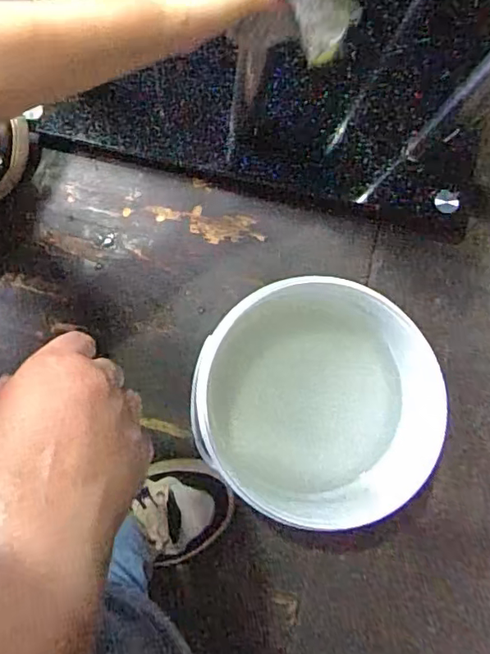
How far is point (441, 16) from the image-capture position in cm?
71.6

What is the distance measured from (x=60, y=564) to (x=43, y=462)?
0.116 feet

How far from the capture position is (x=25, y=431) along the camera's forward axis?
0.717 feet

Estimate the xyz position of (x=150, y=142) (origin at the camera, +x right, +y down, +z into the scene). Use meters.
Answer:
(-0.119, -0.234, 0.663)

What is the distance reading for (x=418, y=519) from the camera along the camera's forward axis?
2.384ft

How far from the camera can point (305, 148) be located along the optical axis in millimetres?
695

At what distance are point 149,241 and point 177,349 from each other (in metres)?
0.146

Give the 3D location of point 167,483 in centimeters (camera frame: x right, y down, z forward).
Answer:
(-8.8, 16.8, 63.4)

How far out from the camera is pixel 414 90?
0.702 meters

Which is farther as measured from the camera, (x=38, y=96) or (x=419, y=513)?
(x=419, y=513)

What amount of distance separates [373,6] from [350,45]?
0.072 metres

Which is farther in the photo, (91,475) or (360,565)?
(360,565)

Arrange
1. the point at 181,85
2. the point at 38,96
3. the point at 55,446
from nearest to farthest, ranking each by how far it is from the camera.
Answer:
the point at 55,446 → the point at 38,96 → the point at 181,85

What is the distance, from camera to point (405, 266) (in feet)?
2.379

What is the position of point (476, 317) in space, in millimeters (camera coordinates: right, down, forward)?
(286, -18, 732)

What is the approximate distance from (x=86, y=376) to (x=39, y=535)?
68 millimetres

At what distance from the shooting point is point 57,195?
694 mm

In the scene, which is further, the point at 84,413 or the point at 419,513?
the point at 419,513

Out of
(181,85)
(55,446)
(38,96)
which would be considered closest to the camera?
(55,446)

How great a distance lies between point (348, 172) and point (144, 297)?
30.5cm

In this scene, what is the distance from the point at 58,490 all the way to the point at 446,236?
63.8 centimetres

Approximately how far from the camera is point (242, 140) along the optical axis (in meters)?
0.684

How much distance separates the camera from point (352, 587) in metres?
0.666
